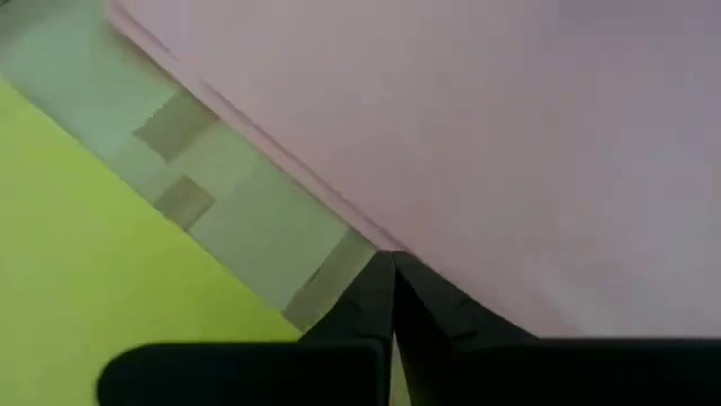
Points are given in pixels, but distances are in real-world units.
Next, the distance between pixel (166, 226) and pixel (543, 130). About 0.147 meters.
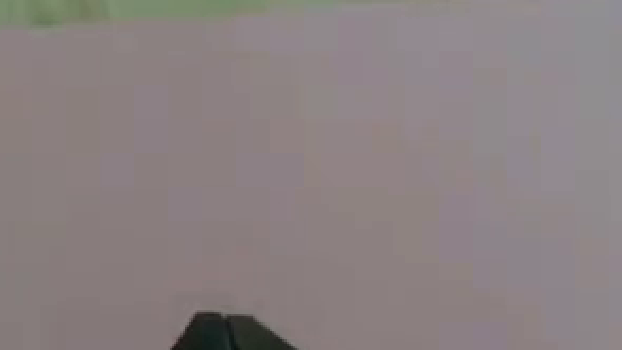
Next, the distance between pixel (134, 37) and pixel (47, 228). About 0.052 meters.
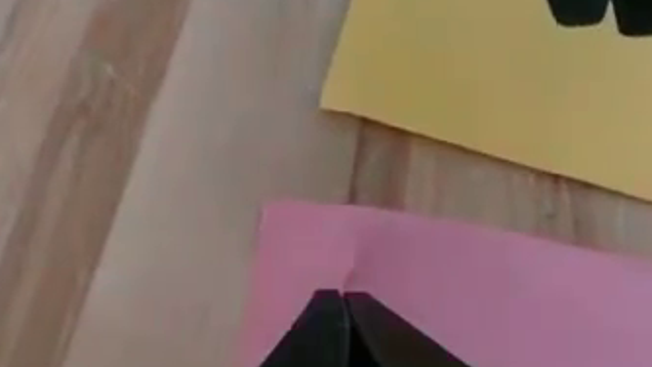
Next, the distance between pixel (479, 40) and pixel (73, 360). About 0.182 meters.
